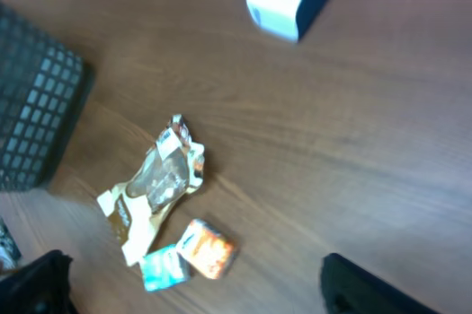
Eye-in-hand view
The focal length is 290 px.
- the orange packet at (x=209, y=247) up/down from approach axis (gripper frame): 19.9 cm down
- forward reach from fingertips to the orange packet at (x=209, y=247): 23.7 cm
